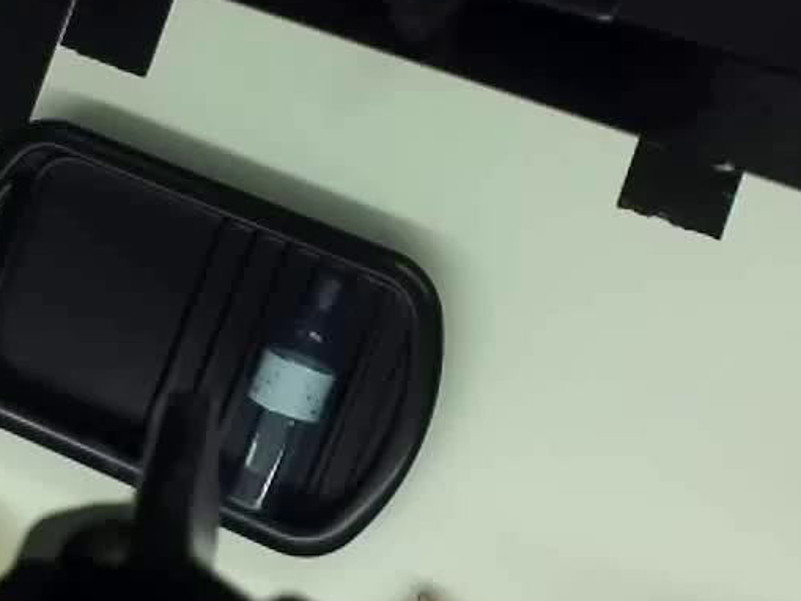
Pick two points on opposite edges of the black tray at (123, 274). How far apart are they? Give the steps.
Real size ≈ 15.0 cm
Edges: (125, 481), (239, 193)
Apparent size = √((239 - 125)² + (481 - 193)²) = 310 px
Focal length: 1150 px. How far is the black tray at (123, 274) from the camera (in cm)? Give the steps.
Depth = focal length · real size / apparent size = 1150 · 15.0 / 310 = 55.6 cm
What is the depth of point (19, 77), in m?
0.603
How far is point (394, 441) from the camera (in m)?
0.549
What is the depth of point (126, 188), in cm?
59.2
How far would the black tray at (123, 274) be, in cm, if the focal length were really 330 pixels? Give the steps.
Depth = focal length · real size / apparent size = 330 · 15.0 / 310 = 16.0 cm
